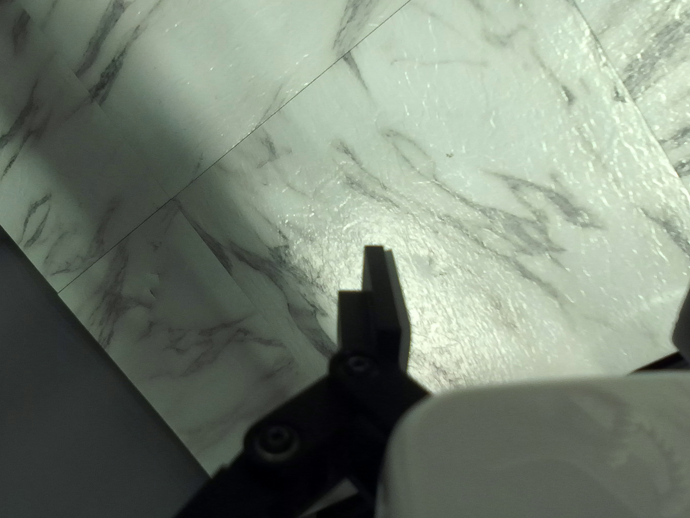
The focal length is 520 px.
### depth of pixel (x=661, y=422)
around 3 inches

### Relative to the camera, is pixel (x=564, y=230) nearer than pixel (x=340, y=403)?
no

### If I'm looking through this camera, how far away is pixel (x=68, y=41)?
around 15 inches

